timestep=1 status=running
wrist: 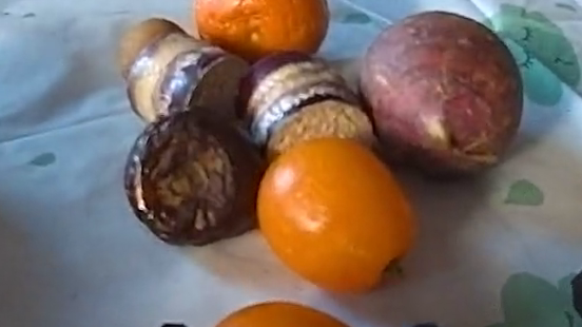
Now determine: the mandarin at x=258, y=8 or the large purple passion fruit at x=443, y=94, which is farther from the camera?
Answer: mandarin
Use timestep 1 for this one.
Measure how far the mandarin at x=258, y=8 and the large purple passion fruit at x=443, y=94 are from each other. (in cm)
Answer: 7.3
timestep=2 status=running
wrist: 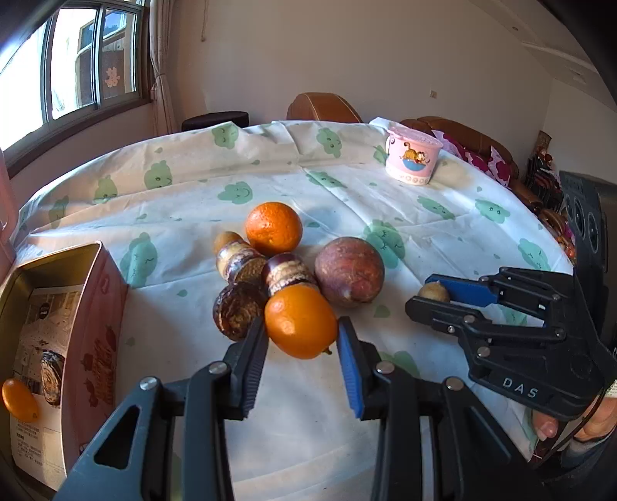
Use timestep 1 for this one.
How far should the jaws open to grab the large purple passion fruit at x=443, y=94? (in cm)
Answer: 4.3
